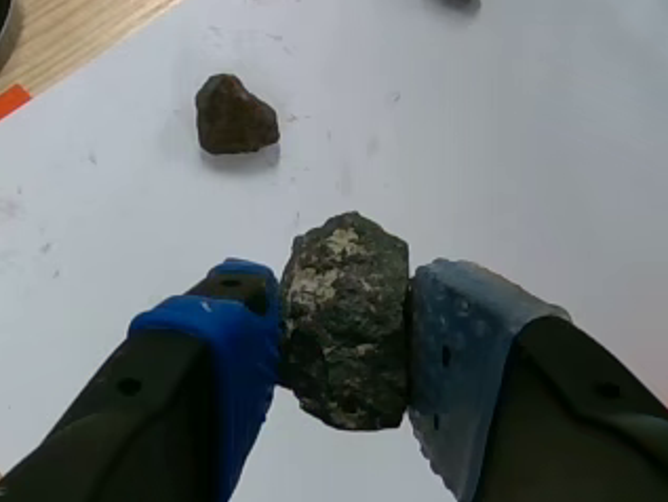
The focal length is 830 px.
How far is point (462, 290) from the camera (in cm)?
12.6
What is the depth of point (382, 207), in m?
0.276
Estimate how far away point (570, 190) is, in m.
0.281
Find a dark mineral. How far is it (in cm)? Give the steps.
Pixel: (346, 275)
Edges: (344, 216), (344, 429)
Size in the image = 429 - 216 = 213 px
Physical size ≈ 3.7 cm
Distance = focal length × physical size / size in the image = 830 × 3.7 / 213 = 14.4 cm
